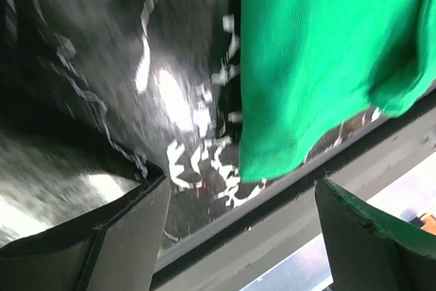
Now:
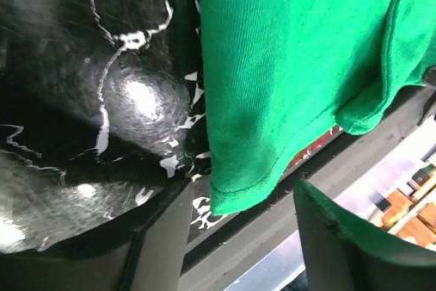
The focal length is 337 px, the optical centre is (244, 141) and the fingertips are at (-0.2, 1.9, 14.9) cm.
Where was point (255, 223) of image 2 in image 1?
[280, 213]
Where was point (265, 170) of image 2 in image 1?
[294, 135]
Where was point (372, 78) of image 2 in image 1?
[408, 58]
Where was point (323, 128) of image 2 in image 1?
[356, 108]
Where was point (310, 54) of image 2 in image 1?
[346, 16]
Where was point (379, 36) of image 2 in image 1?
[416, 10]
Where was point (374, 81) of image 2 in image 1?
[409, 61]
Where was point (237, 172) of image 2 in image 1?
[268, 128]
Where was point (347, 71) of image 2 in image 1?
[383, 47]
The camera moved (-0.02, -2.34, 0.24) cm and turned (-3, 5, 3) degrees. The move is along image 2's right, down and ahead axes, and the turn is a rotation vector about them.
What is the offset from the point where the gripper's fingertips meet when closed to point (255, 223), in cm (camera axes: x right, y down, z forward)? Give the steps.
In image 1: (280, 213)
Lens distortion: small
With the camera's turn undone = (280, 213) rotated by (3, -5, -3) degrees = (253, 193)
Shift in y = 193 - 223 = -30 px
Pixels from centre = 193 - 141 = 52 px
Depth = (focal length * move down - pixels from centre * move ahead) / shift = (337 * (-2.34) - 52 * 0.24) / (-30) = (-788.58 - 12.48) / (-30) = -801.06 / (-30) = 26.7 cm
Right of the camera = (x - centre x) * depth / focal length = (255 - 244) * 26.7 / 337 = 0.9 cm
Down from the camera = (y - centre y) * depth / focal length = (223 - 141) * 26.7 / 337 = 6.5 cm
From the fingertips = (right, down, depth) - fingertips = (0.9, 6.5, 26.7) - (-0.2, 1.9, 14.9) = (1.1, 4.6, 11.8) cm
Would the fingertips close on that exact spot? no
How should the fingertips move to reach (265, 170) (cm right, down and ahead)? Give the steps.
In image 1: (294, 135)
Lens distortion: small
With the camera's turn undone = (294, 135) rotated by (3, -5, -3) degrees = (264, 116)
Shift in y = 116 - 170 = -54 px
Pixels from centre = 116 - 141 = -25 px
Depth = (focal length * move down - pixels from centre * move ahead) / shift = (337 * (-2.34) - (-25) * 0.24) / (-54) = (-788.58 - (-6)) / (-54) = -782.58 / (-54) = 14.5 cm
Right of the camera = (x - centre x) * depth / focal length = (265 - 244) * 14.5 / 337 = 0.9 cm
Down from the camera = (y - centre y) * depth / focal length = (170 - 141) * 14.5 / 337 = 1.2 cm
From the fingertips = (right, down, depth) - fingertips = (0.9, 1.2, 14.5) - (-0.2, 1.9, 14.9) = (1.1, -0.7, -0.4) cm
Would the fingertips close on that exact spot? yes
